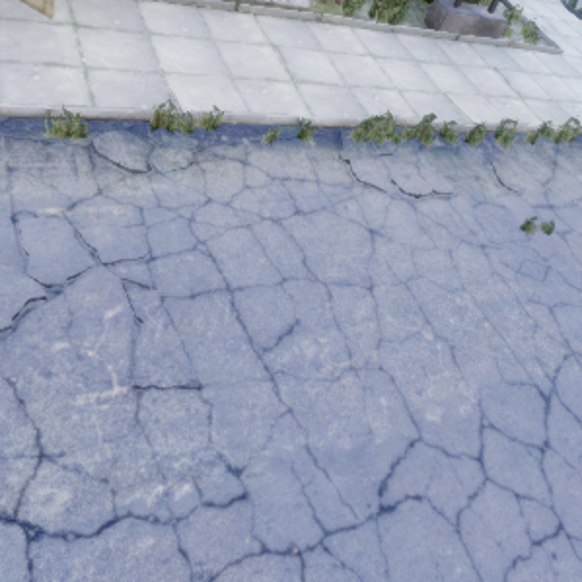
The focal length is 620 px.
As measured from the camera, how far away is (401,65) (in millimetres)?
10668

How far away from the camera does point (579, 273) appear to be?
829 centimetres

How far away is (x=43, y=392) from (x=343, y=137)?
506 cm

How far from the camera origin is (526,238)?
8.43 m

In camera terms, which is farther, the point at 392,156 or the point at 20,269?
the point at 392,156

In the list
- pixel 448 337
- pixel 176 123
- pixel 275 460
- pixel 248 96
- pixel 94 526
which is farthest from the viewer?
pixel 248 96

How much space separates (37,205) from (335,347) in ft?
10.5

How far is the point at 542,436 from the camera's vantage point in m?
6.38

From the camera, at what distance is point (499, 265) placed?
7.86 metres

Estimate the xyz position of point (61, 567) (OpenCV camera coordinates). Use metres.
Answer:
(-1.43, 1.68, 4.58)

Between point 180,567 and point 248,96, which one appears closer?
point 180,567

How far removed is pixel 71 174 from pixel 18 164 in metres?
0.50

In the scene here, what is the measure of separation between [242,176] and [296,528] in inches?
154

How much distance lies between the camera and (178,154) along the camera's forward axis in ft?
23.8

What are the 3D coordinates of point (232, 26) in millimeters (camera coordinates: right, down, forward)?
(-965, -4340, 9659)

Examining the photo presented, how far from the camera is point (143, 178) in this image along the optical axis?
691 centimetres

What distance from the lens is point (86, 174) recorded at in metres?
6.70

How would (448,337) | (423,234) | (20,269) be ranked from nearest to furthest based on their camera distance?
(20,269)
(448,337)
(423,234)

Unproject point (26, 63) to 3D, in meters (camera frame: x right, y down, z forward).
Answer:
(-3.23, -2.82, 7.52)

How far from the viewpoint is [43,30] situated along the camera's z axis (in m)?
8.04

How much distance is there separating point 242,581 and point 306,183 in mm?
4395

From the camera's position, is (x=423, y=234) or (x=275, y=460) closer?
(x=275, y=460)

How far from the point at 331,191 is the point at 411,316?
6.35 ft
